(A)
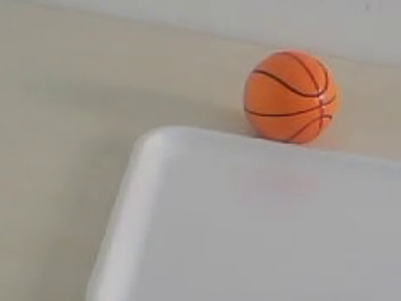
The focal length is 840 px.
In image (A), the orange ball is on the right.
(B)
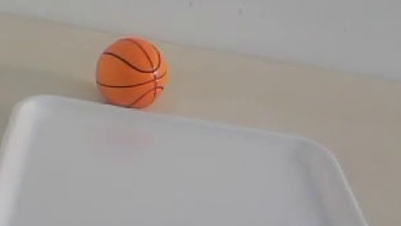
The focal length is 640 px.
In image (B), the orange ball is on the left.
